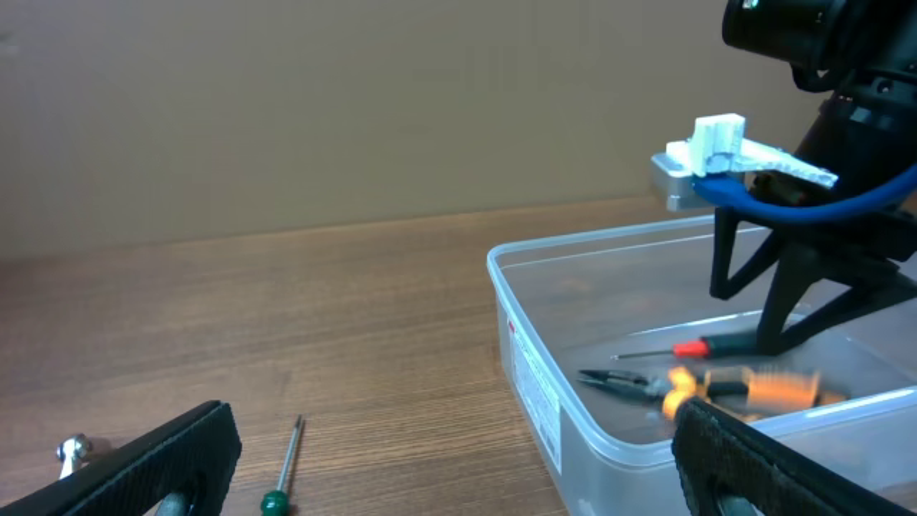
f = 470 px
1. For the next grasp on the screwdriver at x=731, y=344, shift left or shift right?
Right.
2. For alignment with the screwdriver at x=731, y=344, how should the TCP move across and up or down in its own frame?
20.5cm to the right; 13.9cm down.
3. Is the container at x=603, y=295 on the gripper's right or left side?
Right.
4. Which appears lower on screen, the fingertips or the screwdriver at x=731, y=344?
The fingertips.
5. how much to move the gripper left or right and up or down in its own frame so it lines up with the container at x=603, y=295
11.4cm to the right; 11.5cm down.
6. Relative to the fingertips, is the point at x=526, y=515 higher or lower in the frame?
Lower.
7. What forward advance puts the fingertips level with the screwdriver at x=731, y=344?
Roughly 21.4cm.
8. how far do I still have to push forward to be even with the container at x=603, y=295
Roughly 24.6cm.
